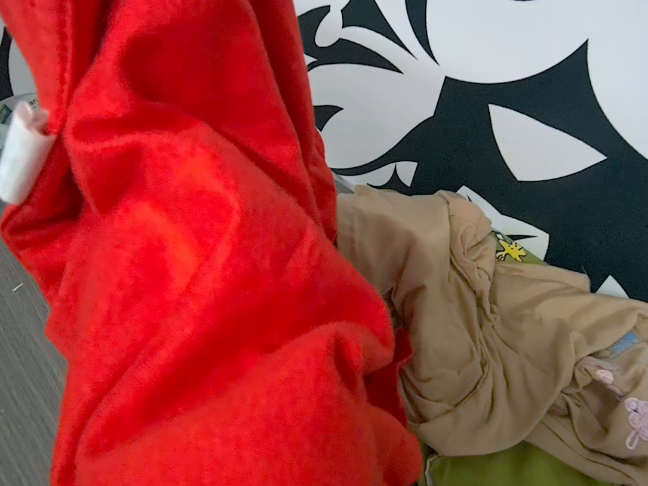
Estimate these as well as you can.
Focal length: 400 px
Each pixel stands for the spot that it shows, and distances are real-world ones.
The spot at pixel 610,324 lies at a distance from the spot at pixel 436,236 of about 16.1 centimeters.
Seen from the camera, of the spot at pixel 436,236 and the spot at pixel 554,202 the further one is the spot at pixel 554,202.
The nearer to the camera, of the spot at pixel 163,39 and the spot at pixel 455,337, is the spot at pixel 163,39.
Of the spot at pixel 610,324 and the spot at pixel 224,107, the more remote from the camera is the spot at pixel 610,324.
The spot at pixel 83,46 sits 9.2 centimeters from the camera.
